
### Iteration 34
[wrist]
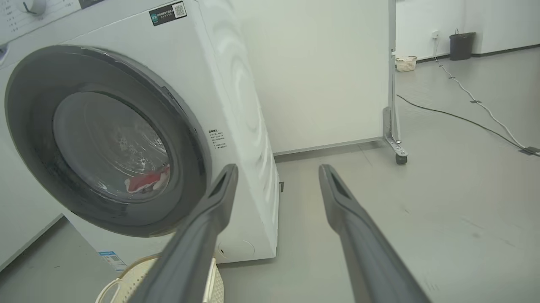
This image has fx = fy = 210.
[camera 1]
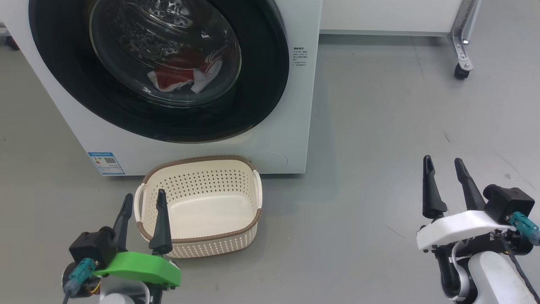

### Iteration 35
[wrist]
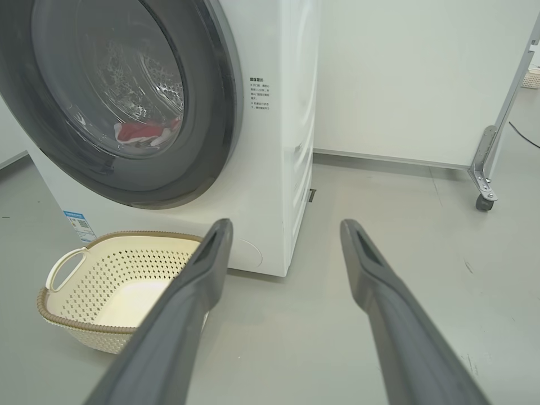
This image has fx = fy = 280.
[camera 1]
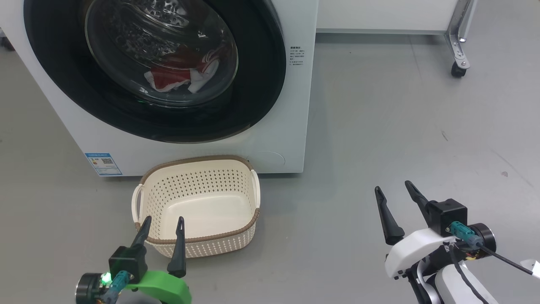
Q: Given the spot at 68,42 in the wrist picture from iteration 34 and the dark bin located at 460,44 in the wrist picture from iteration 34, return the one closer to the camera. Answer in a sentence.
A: Of the dark bin located at 460,44 in the wrist picture from iteration 34 and the spot at 68,42 in the wrist picture from iteration 34, the one nearer the lens is the spot at 68,42 in the wrist picture from iteration 34.
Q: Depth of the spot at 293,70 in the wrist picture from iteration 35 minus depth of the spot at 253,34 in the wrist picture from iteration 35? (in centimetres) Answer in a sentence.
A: The camera's distance to the spot at 293,70 in the wrist picture from iteration 35 is greater than its distance to the spot at 253,34 in the wrist picture from iteration 35 by 6.5 cm.

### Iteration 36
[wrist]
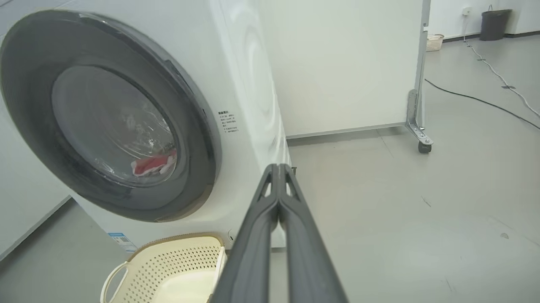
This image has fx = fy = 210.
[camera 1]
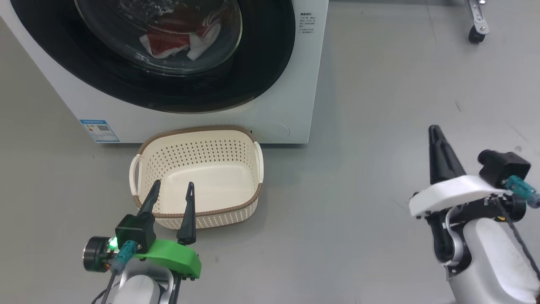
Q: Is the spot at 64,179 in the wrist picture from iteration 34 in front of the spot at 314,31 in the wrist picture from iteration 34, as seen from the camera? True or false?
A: true
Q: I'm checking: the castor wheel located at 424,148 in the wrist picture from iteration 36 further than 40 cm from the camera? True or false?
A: true
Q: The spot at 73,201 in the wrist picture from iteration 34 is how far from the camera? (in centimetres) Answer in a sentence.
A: The z-distance from the camera to the spot at 73,201 in the wrist picture from iteration 34 is 54.4 cm.
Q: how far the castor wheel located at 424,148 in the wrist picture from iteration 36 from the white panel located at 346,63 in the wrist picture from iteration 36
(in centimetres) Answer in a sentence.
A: The segment joining the castor wheel located at 424,148 in the wrist picture from iteration 36 and the white panel located at 346,63 in the wrist picture from iteration 36 has a length of 49.9 cm.
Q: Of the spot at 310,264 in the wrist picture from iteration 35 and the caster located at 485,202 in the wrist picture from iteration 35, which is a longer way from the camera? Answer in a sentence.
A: Out of the spot at 310,264 in the wrist picture from iteration 35 and the caster located at 485,202 in the wrist picture from iteration 35, the one further from the camera is the caster located at 485,202 in the wrist picture from iteration 35.
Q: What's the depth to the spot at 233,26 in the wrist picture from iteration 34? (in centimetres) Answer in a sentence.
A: The spot at 233,26 in the wrist picture from iteration 34 is at a depth of 59.0 cm.
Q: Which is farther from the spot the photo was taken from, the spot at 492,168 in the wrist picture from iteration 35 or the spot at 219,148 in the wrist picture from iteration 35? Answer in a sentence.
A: Of the spot at 492,168 in the wrist picture from iteration 35 and the spot at 219,148 in the wrist picture from iteration 35, the camera is farther from the spot at 492,168 in the wrist picture from iteration 35.
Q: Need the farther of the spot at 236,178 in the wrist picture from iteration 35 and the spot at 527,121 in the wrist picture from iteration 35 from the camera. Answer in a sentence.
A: Looking at the spot at 236,178 in the wrist picture from iteration 35 and the spot at 527,121 in the wrist picture from iteration 35, the one further back is the spot at 527,121 in the wrist picture from iteration 35.
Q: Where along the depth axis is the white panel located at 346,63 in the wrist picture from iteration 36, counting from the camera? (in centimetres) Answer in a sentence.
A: Relative to the camera, the white panel located at 346,63 in the wrist picture from iteration 36 sits at a depth of 88.0 cm.
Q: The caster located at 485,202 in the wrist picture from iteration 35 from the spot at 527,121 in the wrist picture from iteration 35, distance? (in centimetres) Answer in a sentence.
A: distance from the caster located at 485,202 in the wrist picture from iteration 35 to the spot at 527,121 in the wrist picture from iteration 35 is roughly 119.4 cm
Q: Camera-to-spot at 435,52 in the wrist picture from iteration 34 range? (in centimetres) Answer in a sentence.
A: Looking through the camera, the spot at 435,52 in the wrist picture from iteration 34 is about 263.2 cm away.
